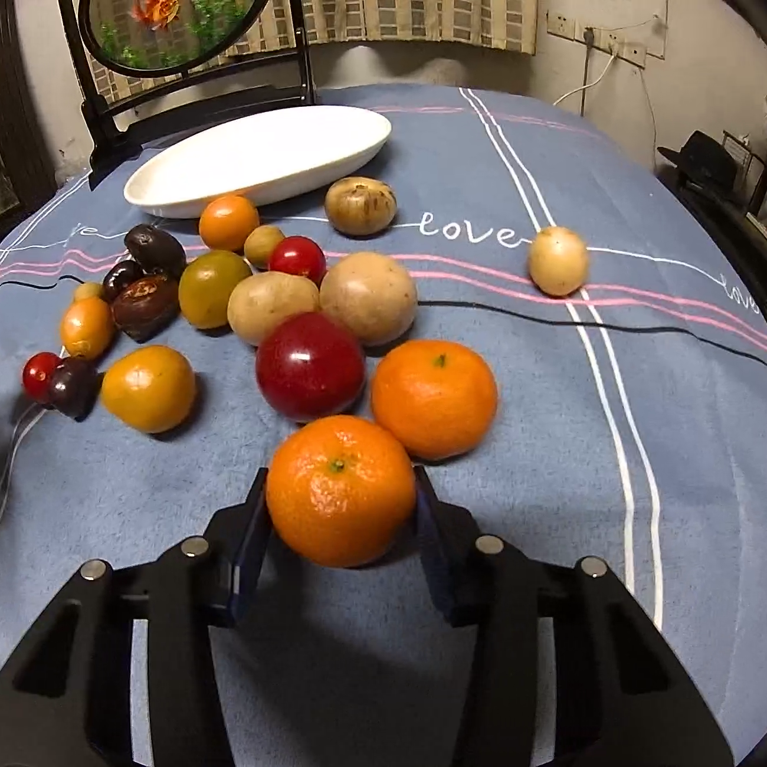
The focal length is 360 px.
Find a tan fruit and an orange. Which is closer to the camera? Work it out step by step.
Tan fruit: pixel (265, 299), depth: about 14.2 cm
Orange: pixel (340, 480), depth: about 9.2 cm
Compare the depths: 9.2 < 14.2
Answer: orange
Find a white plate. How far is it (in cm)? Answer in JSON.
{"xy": [275, 156], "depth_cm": 30.6}
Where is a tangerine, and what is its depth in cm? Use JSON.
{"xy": [229, 219], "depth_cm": 19.6}
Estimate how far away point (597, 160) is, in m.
0.259
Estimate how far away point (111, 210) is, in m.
0.307
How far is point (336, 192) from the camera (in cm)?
20.3
